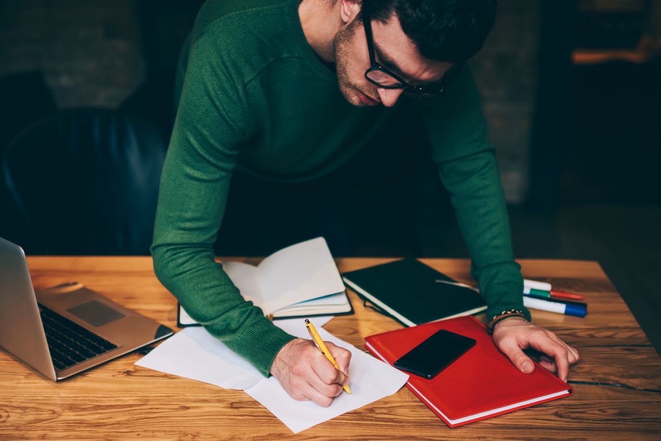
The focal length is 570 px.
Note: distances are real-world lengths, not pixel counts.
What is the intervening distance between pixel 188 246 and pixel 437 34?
1.84 ft

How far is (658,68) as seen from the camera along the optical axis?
4320 millimetres

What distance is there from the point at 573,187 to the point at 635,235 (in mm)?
778

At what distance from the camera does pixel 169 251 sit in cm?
103

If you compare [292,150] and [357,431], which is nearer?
[357,431]

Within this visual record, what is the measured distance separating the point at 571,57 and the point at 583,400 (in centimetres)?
292

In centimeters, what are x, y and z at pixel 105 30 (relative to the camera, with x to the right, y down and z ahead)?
(-136, -115, 346)

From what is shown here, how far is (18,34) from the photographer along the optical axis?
351 centimetres

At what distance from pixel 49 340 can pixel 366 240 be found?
2268 mm

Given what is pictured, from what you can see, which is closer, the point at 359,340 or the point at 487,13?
the point at 487,13

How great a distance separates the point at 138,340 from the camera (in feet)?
3.40

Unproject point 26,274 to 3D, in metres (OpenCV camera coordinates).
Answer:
(-0.44, 0.08, 0.83)

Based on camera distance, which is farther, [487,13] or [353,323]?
[353,323]

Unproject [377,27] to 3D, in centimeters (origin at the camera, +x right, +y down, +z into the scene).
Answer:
(8, -31, 93)

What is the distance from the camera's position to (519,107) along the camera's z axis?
3.50m

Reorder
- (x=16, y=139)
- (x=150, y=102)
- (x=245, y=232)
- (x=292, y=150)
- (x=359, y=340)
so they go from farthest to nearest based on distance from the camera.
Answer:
(x=150, y=102) > (x=245, y=232) > (x=16, y=139) > (x=292, y=150) > (x=359, y=340)

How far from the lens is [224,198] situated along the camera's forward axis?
1.05 m

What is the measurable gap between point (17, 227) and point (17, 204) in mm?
71

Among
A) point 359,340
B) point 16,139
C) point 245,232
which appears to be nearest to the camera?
point 359,340

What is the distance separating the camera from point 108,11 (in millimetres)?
3426

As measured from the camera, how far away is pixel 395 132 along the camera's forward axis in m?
2.77

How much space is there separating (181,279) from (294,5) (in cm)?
55

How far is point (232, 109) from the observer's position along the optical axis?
3.35 ft
